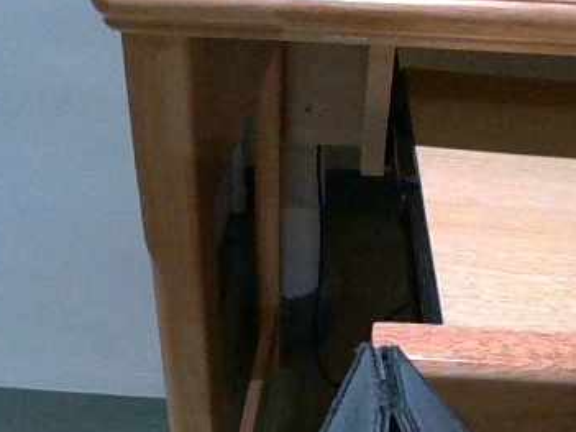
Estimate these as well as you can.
distance the spot at (507, 280) to the spot at (427, 413) (centimetres): 18.1
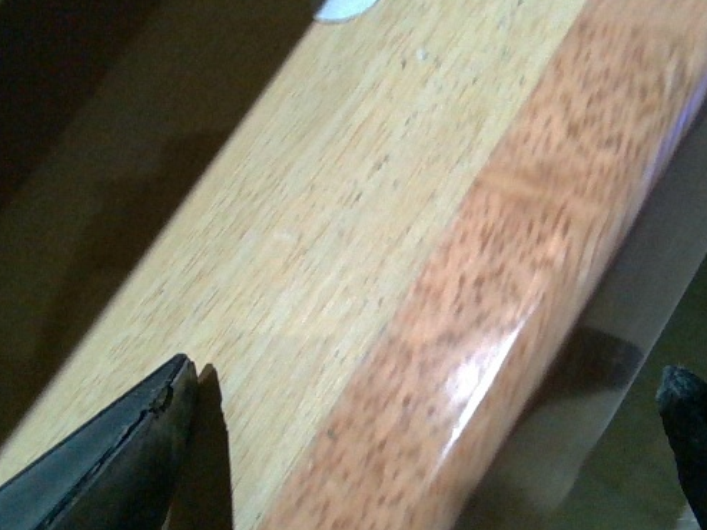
distance the spot at (171, 492) to the spot at (382, 201) (centimetres): 6.1
